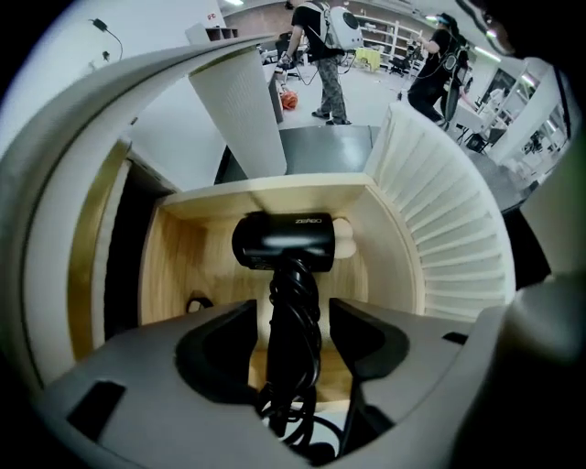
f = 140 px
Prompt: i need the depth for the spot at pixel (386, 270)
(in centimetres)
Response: About 13.5 centimetres from the camera.

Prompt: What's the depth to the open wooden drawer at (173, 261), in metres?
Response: Roughly 0.172 metres from the viewpoint.

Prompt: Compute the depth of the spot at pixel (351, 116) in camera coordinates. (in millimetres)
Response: Looks like 1313 millimetres.

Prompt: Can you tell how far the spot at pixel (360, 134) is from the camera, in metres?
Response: Somewhere near 0.958 metres.

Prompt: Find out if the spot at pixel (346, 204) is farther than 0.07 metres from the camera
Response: Yes

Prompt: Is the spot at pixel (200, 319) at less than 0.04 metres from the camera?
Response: No

